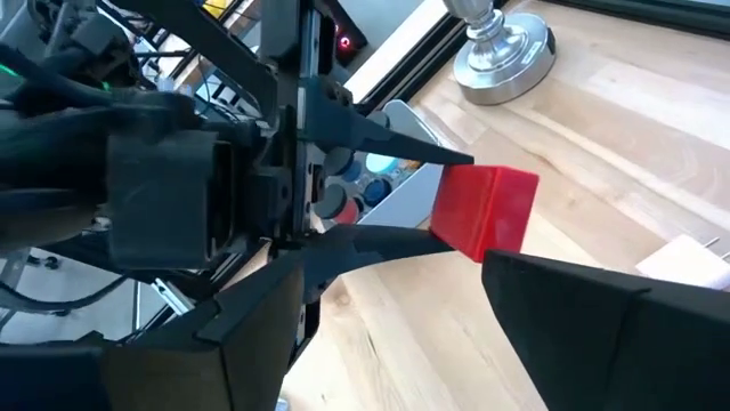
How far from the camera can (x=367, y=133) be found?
6.75 inches

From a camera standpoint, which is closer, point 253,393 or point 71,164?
point 253,393

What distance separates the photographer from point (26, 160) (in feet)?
0.414

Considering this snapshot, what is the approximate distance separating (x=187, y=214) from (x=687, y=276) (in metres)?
0.339

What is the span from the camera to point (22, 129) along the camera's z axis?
0.410 ft

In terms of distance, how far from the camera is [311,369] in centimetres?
47.2

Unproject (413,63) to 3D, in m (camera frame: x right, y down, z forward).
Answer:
(0.085, -0.241, 0.629)

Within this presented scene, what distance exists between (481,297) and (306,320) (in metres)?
0.251

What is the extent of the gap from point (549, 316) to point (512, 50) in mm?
467

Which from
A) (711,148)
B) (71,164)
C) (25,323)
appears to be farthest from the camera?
(25,323)

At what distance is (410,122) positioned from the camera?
0.468m

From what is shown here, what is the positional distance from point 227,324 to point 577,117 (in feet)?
1.494

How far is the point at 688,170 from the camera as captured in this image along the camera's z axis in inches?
12.80

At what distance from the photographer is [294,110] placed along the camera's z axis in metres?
0.174

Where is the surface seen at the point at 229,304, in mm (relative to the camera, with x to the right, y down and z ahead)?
(-26, 19, 71)

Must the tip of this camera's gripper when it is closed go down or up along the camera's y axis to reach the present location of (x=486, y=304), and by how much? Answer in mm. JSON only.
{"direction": "down", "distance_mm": 83}

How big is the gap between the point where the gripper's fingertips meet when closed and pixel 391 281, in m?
0.362

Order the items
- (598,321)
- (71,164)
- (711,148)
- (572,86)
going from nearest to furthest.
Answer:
(598,321)
(71,164)
(711,148)
(572,86)

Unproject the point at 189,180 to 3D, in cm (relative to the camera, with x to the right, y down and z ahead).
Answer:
(-5.7, -0.8, 12.2)

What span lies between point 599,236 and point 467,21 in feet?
0.938

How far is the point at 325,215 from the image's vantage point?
17.22 inches

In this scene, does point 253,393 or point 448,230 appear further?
point 448,230

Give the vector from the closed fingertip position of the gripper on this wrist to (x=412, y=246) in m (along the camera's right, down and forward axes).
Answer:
(0.013, 0.001, 0.067)

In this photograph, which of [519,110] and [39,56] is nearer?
[39,56]

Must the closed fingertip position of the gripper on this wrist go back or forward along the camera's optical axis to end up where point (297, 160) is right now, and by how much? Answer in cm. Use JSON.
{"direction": "forward", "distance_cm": 6.7}

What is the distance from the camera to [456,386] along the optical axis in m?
0.357
